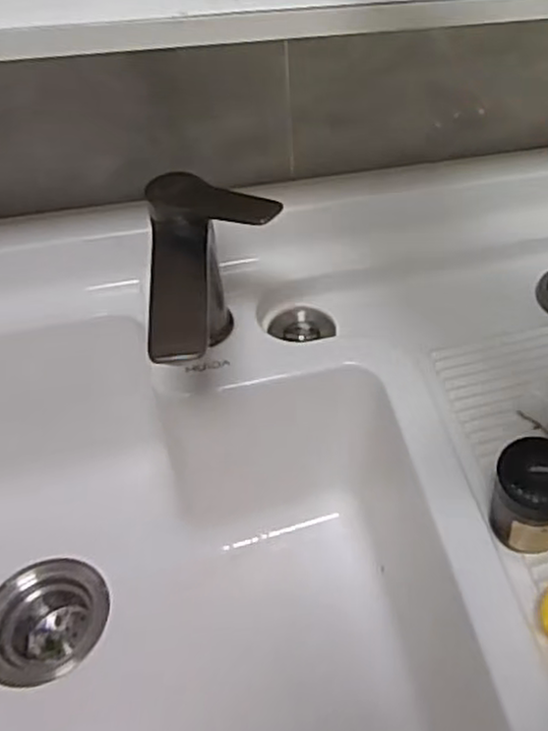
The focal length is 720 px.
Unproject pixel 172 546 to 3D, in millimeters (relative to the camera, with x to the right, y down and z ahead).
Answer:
(-88, 170, 746)

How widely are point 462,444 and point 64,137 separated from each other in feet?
1.397

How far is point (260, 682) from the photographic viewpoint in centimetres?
70.5

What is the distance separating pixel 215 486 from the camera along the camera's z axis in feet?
2.372

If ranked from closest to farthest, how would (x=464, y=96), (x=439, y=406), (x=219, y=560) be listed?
(x=439, y=406)
(x=464, y=96)
(x=219, y=560)

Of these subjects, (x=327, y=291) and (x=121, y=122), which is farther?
(x=327, y=291)

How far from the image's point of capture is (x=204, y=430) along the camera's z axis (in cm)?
67.1

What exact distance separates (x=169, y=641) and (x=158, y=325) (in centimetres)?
37.1

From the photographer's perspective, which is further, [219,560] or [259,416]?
[219,560]

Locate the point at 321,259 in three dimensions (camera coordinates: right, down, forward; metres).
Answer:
(0.055, -0.117, 0.772)

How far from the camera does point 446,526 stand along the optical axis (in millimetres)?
516

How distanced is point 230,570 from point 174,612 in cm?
6.1

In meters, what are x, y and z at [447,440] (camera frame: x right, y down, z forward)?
(0.142, 0.059, 0.570)

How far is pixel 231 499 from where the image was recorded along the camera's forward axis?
731 mm

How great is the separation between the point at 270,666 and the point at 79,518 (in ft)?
0.738

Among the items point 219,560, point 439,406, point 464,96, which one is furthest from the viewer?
point 219,560

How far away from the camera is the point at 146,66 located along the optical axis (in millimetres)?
611

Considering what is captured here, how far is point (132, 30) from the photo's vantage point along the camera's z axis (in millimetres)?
424

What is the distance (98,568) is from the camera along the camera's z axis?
743mm

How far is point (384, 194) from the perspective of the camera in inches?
29.42

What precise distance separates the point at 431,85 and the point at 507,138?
0.105 meters

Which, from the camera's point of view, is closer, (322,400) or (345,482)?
(322,400)

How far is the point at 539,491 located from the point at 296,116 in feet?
1.304
